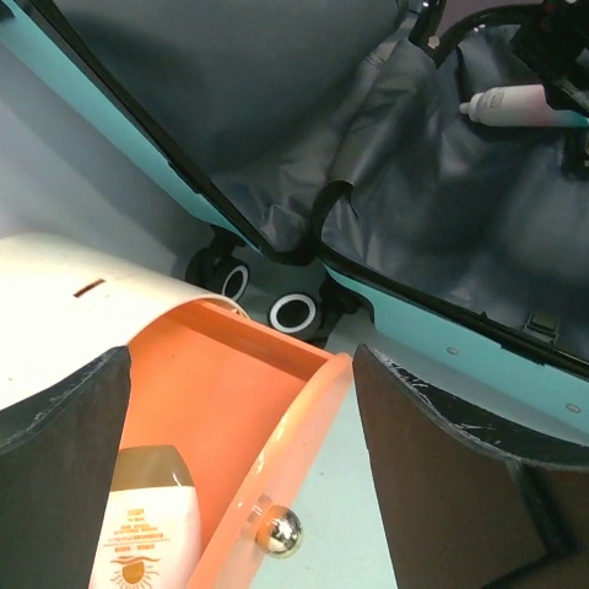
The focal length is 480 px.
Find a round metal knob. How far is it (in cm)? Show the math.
Location: (277, 529)
Endpoints: (268, 554), (292, 512)
Size in the image = sqrt((292 - 268)^2 + (554 - 512)^2) = 48 px
True size: about 2.1 cm
Depth = focal length * true size / size in the image = 480 * 2.1 / 48 = 21.0 cm
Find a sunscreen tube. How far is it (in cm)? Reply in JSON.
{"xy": [142, 528], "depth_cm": 24.8}
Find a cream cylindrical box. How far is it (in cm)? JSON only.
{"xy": [9, 318], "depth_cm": 28.3}
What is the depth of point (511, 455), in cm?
6.7
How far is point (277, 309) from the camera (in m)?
0.480
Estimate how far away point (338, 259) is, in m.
0.416
